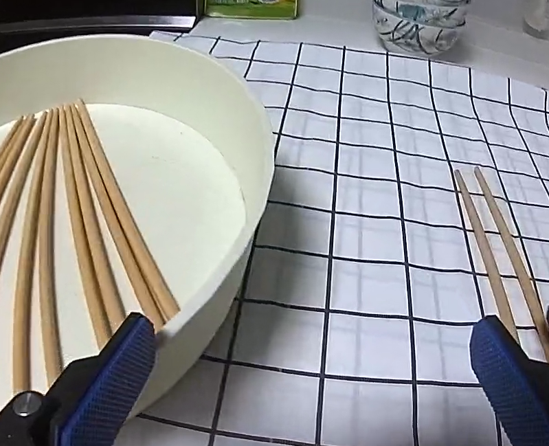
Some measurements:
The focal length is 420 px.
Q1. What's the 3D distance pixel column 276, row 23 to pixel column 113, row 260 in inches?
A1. 16.7

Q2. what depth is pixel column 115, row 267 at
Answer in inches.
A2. 8.1

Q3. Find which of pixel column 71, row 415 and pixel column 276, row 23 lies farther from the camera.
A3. pixel column 276, row 23

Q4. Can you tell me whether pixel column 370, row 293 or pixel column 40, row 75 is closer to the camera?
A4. pixel column 370, row 293

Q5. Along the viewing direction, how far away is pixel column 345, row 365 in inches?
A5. 8.0

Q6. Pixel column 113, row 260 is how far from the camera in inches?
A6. 8.2

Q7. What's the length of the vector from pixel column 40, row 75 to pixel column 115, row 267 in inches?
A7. 7.4

